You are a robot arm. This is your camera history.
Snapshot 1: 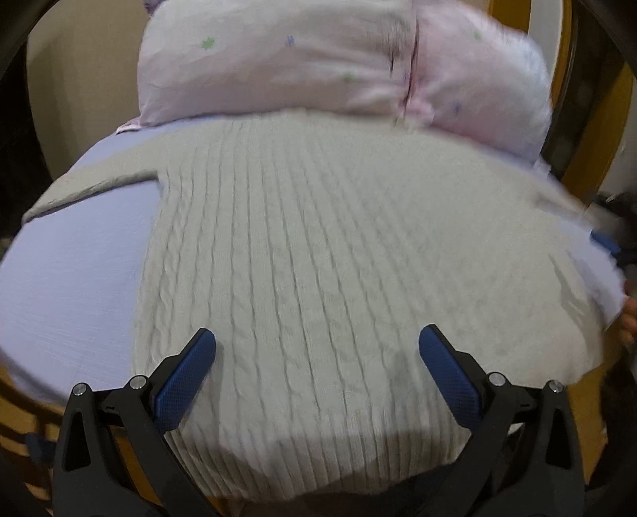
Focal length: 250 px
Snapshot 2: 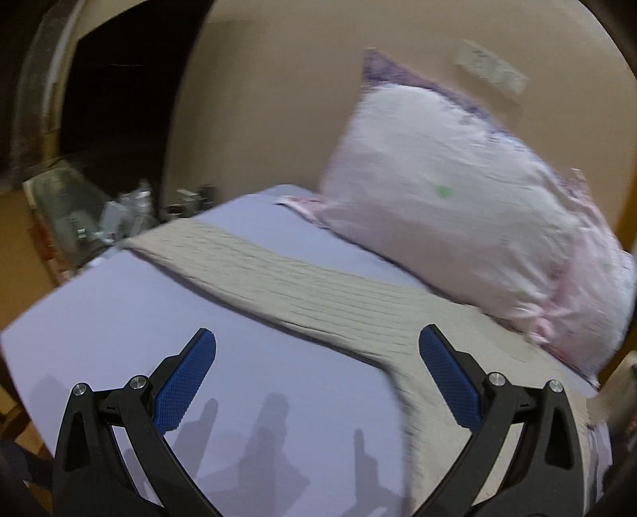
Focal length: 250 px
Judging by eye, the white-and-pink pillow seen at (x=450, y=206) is 11.3 in from the camera.
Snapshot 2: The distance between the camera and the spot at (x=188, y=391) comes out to 2.9 in.
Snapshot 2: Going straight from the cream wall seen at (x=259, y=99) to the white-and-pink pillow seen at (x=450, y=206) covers 18.0 in.
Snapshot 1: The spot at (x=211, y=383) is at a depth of 3.9 in.
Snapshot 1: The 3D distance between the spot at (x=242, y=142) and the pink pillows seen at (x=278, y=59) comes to 6.4 in.
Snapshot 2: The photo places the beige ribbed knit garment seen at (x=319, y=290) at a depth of 9.9 in.
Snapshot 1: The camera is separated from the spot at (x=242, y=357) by 4.3 in.
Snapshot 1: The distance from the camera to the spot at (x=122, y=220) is 6.6 in.
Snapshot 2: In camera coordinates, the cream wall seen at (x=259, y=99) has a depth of 17.9 in.
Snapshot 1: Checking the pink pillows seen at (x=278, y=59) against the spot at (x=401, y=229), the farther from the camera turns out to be the pink pillows seen at (x=278, y=59).
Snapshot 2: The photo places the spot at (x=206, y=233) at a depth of 10.3 in.
